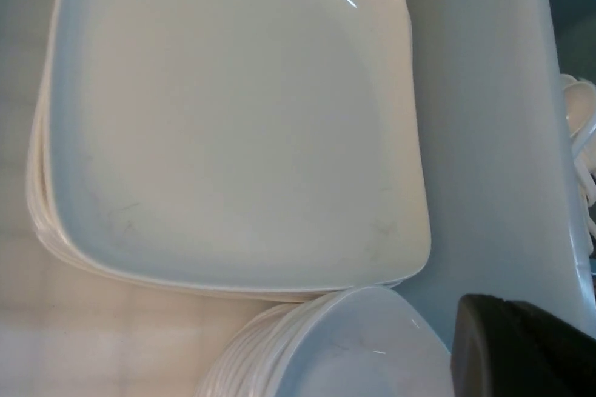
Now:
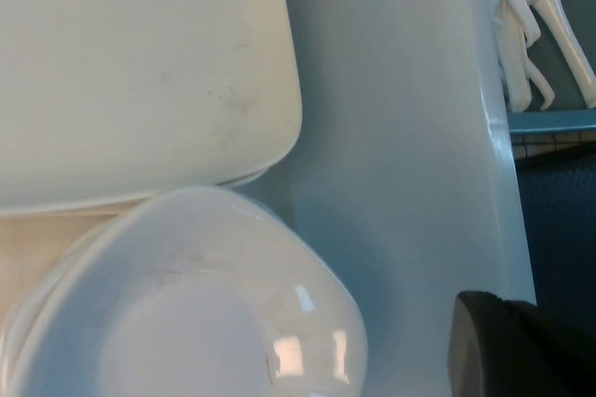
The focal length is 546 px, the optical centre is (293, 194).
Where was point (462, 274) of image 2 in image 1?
hidden
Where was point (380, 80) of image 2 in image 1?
[484, 223]
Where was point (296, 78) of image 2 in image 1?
[425, 215]
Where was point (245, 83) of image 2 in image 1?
[388, 215]
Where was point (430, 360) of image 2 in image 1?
out of view
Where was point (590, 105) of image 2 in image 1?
out of view
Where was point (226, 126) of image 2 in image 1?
[375, 245]
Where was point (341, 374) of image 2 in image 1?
out of view
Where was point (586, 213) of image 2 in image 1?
out of view
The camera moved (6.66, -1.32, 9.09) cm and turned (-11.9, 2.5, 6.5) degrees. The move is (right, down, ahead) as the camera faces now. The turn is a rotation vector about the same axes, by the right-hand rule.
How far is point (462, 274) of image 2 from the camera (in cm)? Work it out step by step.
Match in image 1: hidden, so can't triangulate
Depth ≈ 25.9 cm
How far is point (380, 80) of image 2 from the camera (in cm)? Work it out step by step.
Match in image 1: (484, 223)
Lens distortion: small
Corrected for the turn = (484, 223) rotated by (11.9, -2.5, -6.5) degrees = (456, 89)
Parallax in x = 456 - 380 = 76 px
Pixels from centre = 456 - 293 = 163 px
Depth = (focal length × move right - pixels from centre × move ahead) / parallax = (546 × 6.66 - 163 × 9.09) / 76 = (3636.36 - 1481.67) / 76 = 2154.69 / 76 = 28.4 cm
